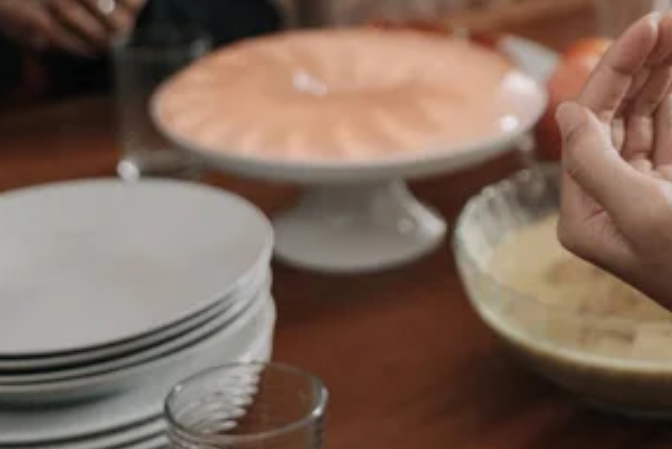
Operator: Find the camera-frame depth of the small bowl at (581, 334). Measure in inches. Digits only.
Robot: 49.3
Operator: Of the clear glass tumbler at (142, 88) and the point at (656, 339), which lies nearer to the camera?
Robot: point at (656, 339)
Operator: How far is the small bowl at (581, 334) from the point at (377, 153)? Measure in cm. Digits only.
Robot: 22.0
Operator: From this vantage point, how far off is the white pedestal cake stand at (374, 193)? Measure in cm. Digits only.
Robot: 146.4
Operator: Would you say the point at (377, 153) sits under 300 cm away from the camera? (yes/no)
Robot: yes
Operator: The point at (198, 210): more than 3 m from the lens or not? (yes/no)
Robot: no
